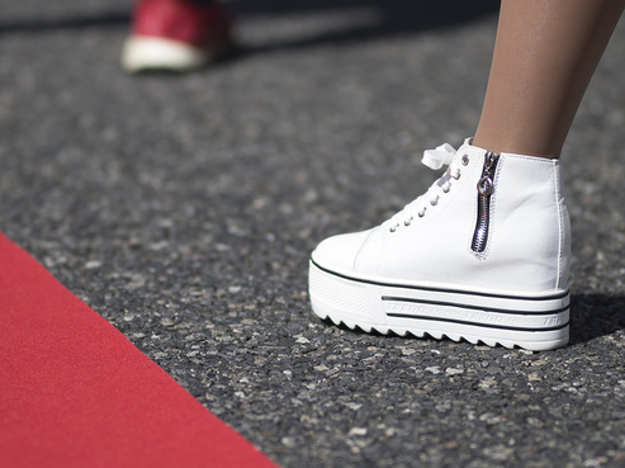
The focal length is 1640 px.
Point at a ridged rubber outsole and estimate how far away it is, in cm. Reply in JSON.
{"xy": [440, 311], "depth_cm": 161.6}
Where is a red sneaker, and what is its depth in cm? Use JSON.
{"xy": [175, 29], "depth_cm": 256.8}
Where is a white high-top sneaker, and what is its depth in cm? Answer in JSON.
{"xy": [458, 258], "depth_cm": 158.6}
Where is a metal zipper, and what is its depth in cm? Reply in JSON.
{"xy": [484, 202], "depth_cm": 156.2}
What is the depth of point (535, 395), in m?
1.531
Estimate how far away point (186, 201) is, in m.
2.037
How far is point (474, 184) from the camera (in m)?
1.559
